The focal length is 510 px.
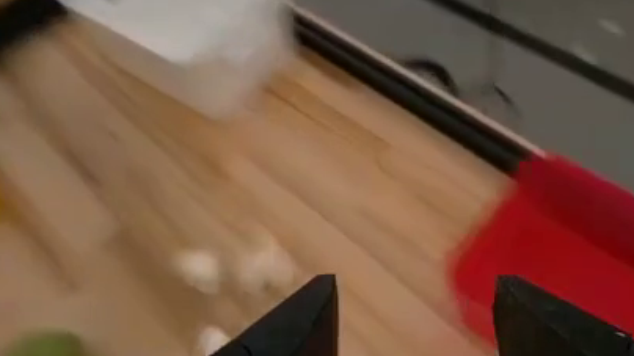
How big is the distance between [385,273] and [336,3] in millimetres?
1777

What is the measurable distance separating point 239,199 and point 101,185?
0.133 m

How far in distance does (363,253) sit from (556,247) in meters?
0.147

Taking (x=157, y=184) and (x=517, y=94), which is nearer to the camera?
(x=157, y=184)

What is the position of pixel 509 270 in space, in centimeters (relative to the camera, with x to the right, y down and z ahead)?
(14.3, 6.8, 36.2)

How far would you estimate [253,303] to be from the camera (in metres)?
0.387

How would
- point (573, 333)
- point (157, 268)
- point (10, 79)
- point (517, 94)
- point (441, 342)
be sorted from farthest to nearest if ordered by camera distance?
1. point (517, 94)
2. point (10, 79)
3. point (157, 268)
4. point (441, 342)
5. point (573, 333)

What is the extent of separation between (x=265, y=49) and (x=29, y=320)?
0.306 metres

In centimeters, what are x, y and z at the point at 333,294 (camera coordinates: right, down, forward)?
(0.3, 2.2, 9.5)

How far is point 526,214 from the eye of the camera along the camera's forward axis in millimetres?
364

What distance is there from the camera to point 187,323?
0.388 metres

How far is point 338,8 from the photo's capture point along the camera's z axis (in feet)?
6.485

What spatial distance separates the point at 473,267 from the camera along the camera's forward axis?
31.4 cm

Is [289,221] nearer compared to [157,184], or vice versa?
[289,221]

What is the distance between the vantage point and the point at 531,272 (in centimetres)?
35.8

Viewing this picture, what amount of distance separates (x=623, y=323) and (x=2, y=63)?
26.29 inches

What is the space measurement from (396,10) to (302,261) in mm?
1695

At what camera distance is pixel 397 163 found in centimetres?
43.9

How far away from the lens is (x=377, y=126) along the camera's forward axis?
46.9 cm

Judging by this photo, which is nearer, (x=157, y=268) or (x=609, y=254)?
(x=609, y=254)

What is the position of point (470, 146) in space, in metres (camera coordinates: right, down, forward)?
(0.133, -0.027, 0.431)

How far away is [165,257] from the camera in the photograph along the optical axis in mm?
425

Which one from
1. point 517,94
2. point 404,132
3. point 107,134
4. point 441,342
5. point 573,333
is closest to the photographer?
point 573,333
